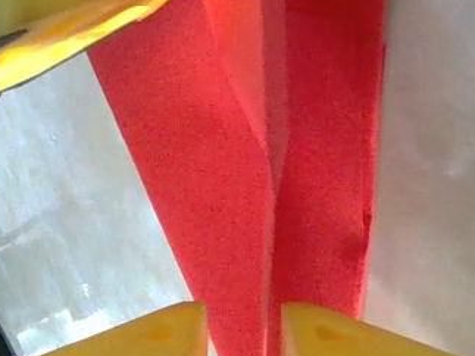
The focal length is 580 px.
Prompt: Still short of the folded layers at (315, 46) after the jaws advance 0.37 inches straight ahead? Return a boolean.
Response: true

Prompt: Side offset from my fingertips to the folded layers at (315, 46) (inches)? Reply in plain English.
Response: The sideways correction needed to align the end effector with the folded layers at (315, 46) is 0.5 inches to the right.

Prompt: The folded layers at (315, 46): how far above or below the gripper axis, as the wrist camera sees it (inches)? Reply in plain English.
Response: The up/down move of the end effector in its own frame that lines it up with the folded layers at (315, 46) is 1.6 inches up.

